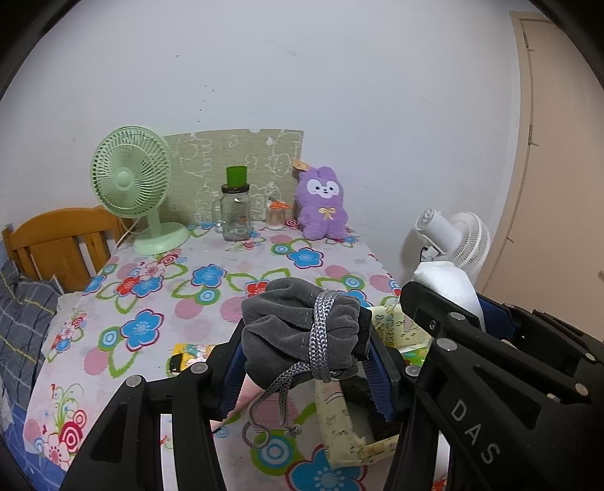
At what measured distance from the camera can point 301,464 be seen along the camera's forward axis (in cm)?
17.8

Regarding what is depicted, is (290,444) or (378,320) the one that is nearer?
(290,444)

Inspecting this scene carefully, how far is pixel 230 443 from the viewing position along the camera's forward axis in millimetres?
190

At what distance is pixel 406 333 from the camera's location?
281 millimetres

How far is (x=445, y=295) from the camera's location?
10.3 cm

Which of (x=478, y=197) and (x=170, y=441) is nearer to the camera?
(x=170, y=441)

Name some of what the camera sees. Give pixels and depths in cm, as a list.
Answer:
- grey drawstring pouch (302, 332): 9.1 cm

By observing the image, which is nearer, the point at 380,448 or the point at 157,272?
the point at 380,448

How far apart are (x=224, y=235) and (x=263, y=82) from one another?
44.9cm

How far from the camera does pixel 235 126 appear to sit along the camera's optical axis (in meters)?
0.55

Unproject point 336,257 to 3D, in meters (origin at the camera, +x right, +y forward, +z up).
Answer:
(0.074, 0.546, 0.015)

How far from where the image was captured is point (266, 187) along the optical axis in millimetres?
669

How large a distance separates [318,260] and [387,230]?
0.43 meters

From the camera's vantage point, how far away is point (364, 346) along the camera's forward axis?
0.306ft

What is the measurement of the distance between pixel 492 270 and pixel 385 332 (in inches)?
44.48

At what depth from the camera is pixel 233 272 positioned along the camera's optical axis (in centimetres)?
46.7

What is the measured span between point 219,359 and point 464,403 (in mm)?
85

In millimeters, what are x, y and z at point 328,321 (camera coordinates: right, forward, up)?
(9, 90, -23)
